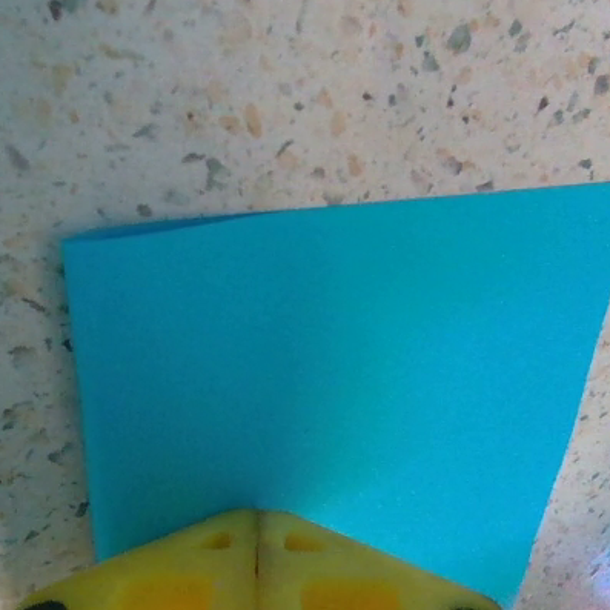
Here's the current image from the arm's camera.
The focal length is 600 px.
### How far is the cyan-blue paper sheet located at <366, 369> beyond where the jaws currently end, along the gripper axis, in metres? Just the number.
0.008

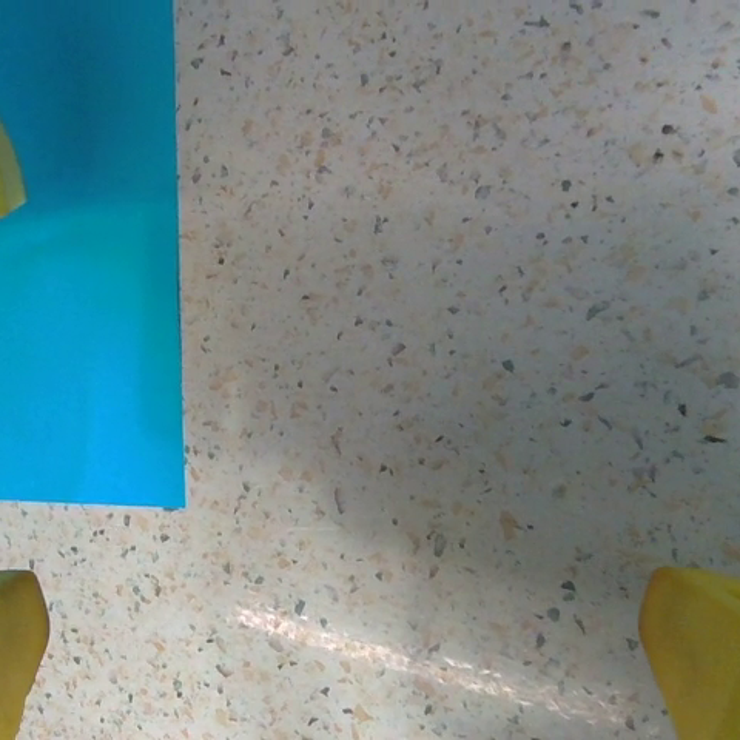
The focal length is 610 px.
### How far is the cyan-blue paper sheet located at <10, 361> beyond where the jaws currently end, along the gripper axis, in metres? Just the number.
0.121

